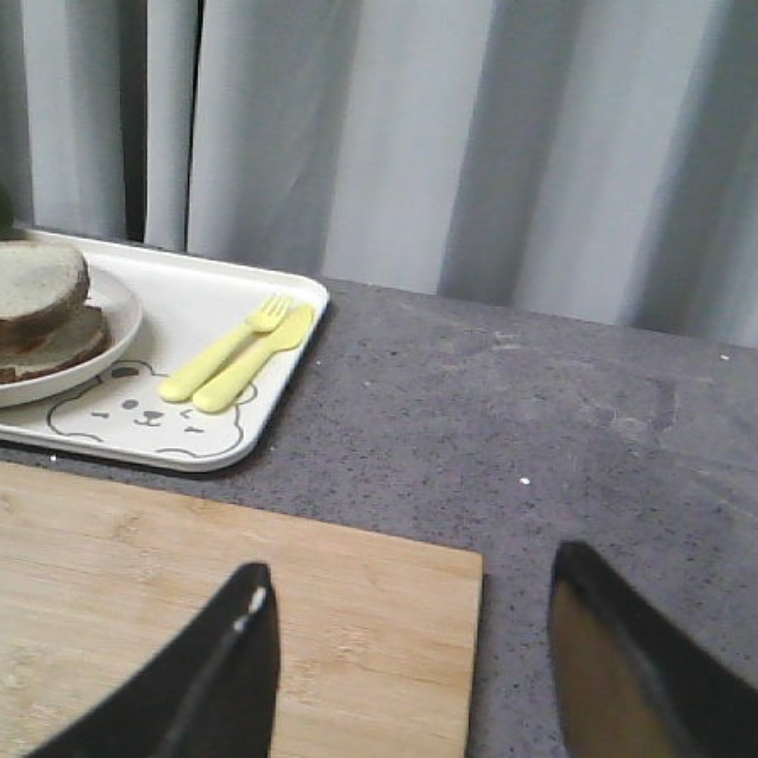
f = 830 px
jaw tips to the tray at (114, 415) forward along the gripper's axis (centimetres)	36
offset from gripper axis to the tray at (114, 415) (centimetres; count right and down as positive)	-18, 12
